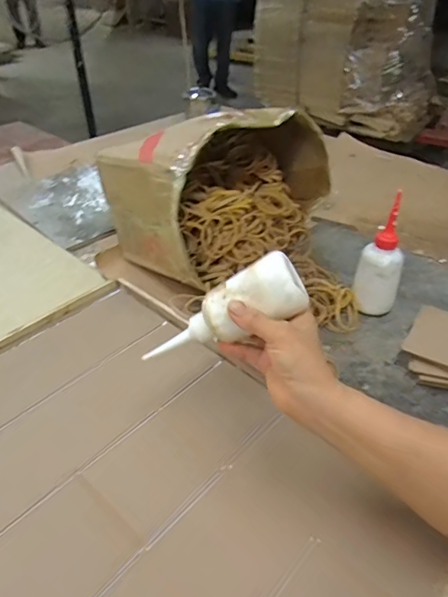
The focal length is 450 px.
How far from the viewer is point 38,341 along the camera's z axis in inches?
23.59

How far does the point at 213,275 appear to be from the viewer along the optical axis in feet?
2.097

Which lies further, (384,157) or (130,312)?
(384,157)

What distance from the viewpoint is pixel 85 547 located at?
396mm

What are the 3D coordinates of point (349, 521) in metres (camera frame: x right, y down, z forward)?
(0.115, 0.204, 0.400)

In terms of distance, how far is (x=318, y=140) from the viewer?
0.703 meters

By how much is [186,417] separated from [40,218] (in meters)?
0.562

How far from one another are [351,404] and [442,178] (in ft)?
2.824

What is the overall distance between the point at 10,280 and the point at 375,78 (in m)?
2.503

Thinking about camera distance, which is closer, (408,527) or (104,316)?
(408,527)

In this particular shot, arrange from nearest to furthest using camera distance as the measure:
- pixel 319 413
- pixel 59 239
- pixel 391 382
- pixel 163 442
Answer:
pixel 319 413 → pixel 163 442 → pixel 391 382 → pixel 59 239

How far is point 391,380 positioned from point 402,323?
0.377 ft

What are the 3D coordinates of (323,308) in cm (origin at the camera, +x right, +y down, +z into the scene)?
(14.0, 1.4, 62.8)

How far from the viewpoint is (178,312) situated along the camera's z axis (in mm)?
621

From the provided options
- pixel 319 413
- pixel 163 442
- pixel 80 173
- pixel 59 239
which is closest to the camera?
pixel 319 413

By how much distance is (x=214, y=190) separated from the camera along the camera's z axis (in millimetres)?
662

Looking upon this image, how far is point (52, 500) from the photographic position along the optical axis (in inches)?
16.76

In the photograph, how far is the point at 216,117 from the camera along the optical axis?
2.108 feet

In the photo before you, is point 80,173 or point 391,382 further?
point 80,173

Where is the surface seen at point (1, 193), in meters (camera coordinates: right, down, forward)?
(-0.464, -0.220, 0.949)

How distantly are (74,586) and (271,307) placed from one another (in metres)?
0.290

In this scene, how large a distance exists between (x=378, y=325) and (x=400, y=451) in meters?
0.300

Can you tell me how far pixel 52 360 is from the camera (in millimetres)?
578
